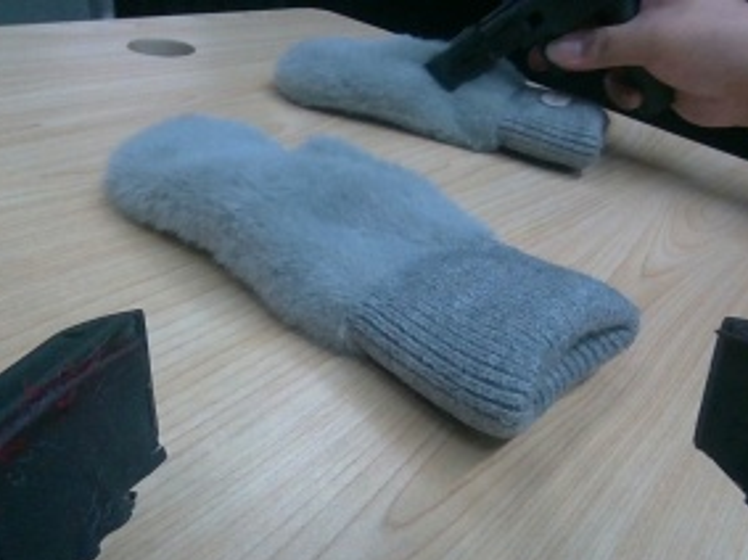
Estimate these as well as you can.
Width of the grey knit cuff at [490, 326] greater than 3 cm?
Yep.
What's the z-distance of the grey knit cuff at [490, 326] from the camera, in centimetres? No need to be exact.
17 cm.
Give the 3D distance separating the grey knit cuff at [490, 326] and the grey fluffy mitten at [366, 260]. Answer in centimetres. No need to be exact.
6 cm.
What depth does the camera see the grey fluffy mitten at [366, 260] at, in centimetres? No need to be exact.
20 cm.
